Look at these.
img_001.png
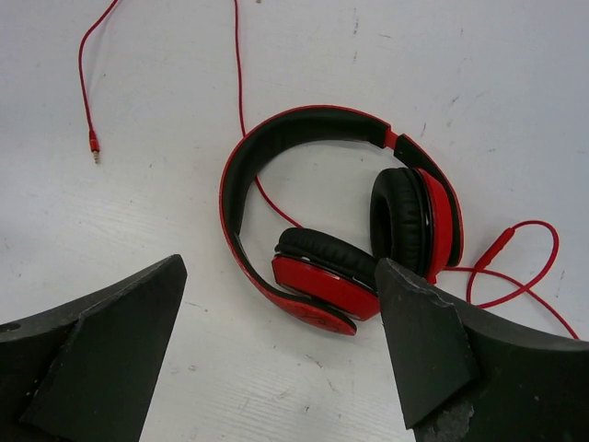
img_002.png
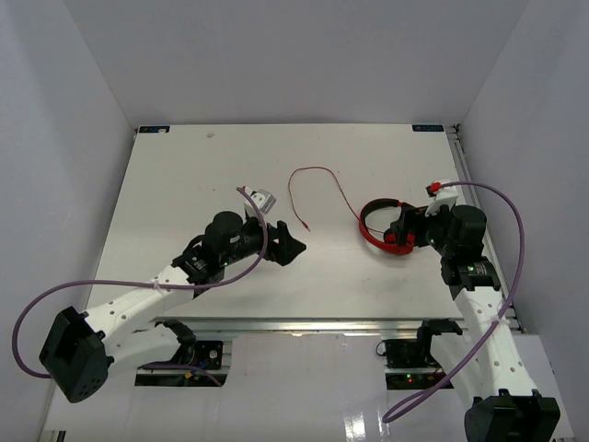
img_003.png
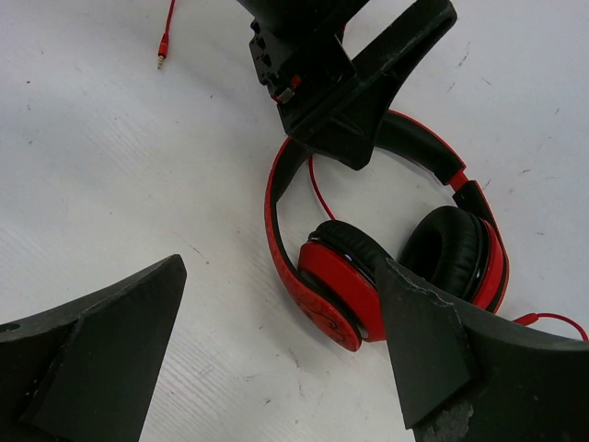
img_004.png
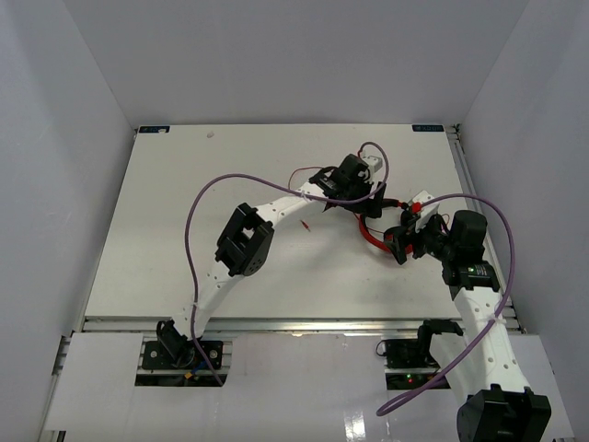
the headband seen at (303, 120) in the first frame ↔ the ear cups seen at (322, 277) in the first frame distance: 15.4 cm
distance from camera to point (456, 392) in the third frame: 8.1 cm
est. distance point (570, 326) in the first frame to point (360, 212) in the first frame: 18.8 cm
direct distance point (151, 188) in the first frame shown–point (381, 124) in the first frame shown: 21.9 cm
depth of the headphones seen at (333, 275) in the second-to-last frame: 22.1 cm
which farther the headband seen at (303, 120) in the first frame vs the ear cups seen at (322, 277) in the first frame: the headband
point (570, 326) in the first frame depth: 28.0 cm
